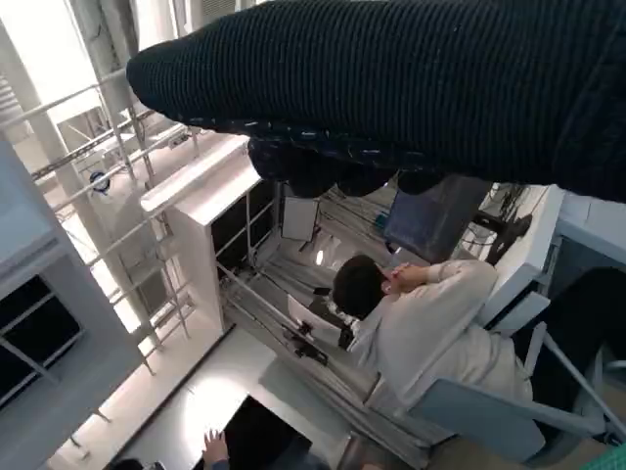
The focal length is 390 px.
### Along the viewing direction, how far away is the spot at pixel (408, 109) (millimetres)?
65 mm

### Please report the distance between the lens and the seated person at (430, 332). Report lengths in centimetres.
109.5 cm

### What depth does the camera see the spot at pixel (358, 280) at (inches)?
51.5 in

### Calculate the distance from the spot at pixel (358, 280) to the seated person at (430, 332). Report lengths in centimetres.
30.1 cm

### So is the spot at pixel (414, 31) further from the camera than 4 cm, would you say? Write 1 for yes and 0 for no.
1

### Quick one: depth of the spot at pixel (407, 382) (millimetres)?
1117 mm

